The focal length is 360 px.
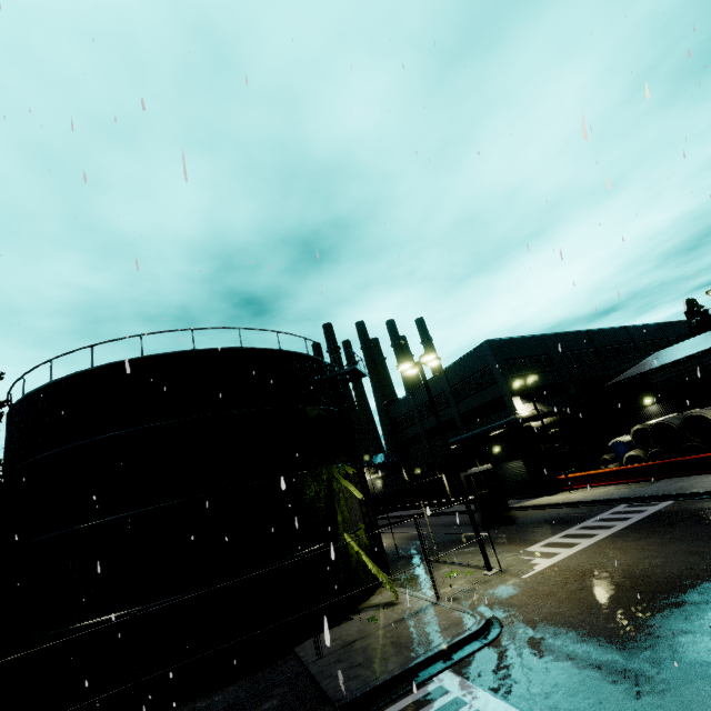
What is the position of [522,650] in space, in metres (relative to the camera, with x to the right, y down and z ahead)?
(4.34, 7.66, 9.23)

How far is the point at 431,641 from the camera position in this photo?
10.5 metres

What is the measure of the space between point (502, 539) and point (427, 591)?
8.07 metres

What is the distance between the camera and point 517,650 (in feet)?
30.5

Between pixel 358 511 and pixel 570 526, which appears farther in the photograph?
pixel 570 526

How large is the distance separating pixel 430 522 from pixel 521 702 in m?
29.7

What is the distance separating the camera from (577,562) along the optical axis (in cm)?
1420

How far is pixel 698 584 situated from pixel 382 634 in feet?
30.8

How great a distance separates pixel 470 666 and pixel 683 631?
16.4 feet

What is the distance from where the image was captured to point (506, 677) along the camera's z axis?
8.35 m

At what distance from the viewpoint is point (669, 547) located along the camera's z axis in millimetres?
13203

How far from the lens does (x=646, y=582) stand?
11.0 meters

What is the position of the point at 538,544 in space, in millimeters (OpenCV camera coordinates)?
(9253, 9591, 18000)

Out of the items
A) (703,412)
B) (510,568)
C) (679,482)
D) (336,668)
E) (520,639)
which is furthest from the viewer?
(703,412)

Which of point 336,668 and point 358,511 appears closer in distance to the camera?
point 336,668

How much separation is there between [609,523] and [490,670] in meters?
13.6

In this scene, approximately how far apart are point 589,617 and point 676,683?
3.39m

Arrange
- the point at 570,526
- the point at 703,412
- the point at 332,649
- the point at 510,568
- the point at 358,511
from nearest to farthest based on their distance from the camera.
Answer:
the point at 332,649, the point at 510,568, the point at 358,511, the point at 570,526, the point at 703,412

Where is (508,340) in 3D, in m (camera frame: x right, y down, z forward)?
(16.01, -1.57, 37.25)

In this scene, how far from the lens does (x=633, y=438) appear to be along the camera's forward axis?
2847cm

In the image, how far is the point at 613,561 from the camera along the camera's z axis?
13.3m

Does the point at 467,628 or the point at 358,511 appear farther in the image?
the point at 358,511

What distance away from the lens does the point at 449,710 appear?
7762 millimetres
